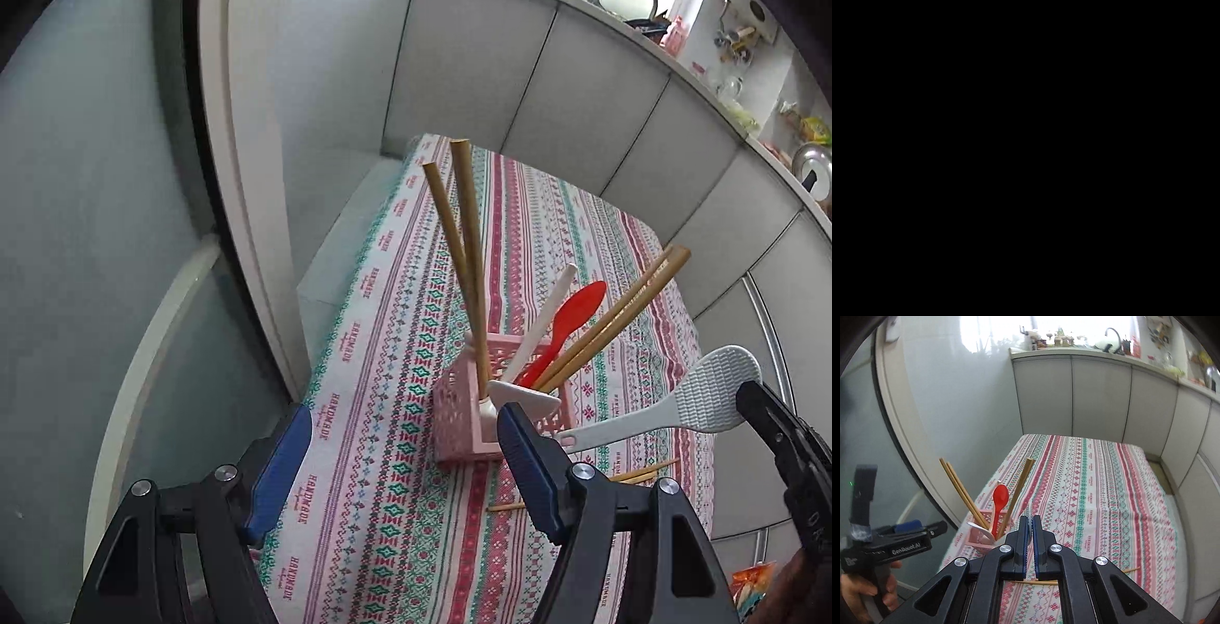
Operator: Check if the red spoon at pixel (999, 503) is closer to camera than the spot at pixel (981, 362).
Robot: yes
Operator: Tell me: the spot at pixel (1078, 537) or the spot at pixel (917, 529), which is nearer the camera?
Robot: the spot at pixel (917, 529)
Operator: Given the spot at pixel (1029, 595) and the spot at pixel (938, 428), return the one closer to the camera.
Robot: the spot at pixel (1029, 595)
